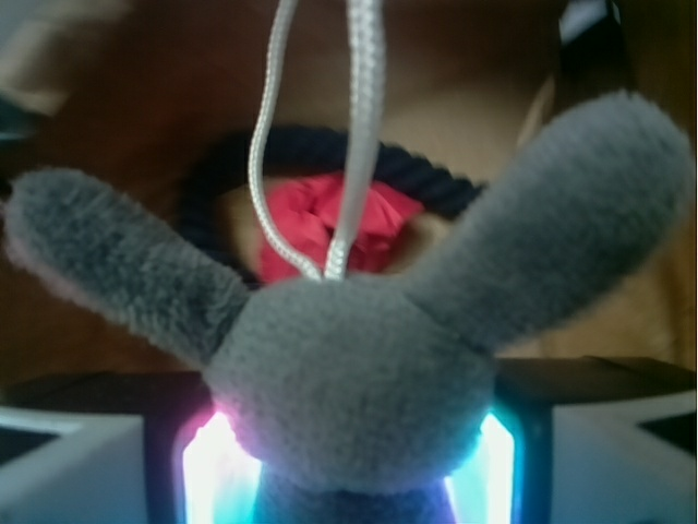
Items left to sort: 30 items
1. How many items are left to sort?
30 items.
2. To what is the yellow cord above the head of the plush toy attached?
The cord is white, not yellow; it is attached to the head.
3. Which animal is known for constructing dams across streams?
The beaver.
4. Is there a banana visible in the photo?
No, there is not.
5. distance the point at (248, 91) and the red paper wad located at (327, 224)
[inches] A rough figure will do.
3 inches
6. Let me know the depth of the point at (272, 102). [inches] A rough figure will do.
6 inches
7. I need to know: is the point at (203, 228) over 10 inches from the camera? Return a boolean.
false
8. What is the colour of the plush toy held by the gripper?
Grey.
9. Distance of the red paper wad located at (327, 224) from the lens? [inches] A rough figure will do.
5 inches
